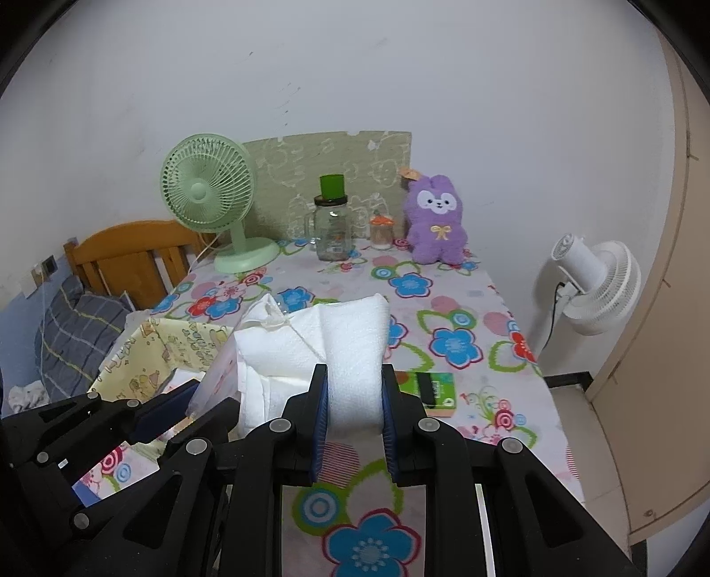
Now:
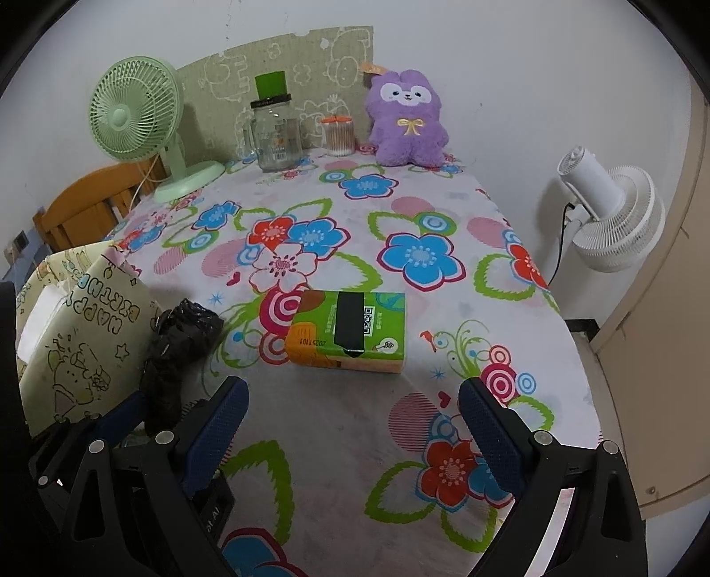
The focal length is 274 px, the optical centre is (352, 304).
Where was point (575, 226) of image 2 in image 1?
[565, 300]
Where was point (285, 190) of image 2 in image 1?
[347, 283]
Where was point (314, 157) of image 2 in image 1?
[360, 248]
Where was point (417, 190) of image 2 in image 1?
[447, 289]
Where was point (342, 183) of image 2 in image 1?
[391, 281]
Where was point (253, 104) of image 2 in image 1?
[317, 202]
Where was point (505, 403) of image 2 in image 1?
[508, 430]
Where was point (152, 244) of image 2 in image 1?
[234, 316]
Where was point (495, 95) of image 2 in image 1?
[505, 193]
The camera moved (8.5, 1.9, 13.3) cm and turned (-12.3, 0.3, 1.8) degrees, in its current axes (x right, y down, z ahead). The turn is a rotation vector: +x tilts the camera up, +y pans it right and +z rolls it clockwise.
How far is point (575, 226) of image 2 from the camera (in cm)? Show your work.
In image 1: (565, 300)
Lens distortion: too large to triangulate
Depth ≈ 44.6 cm
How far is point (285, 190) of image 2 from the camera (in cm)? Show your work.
In image 1: (347, 283)
Lens distortion: too large to triangulate
Depth ≈ 37.6 cm
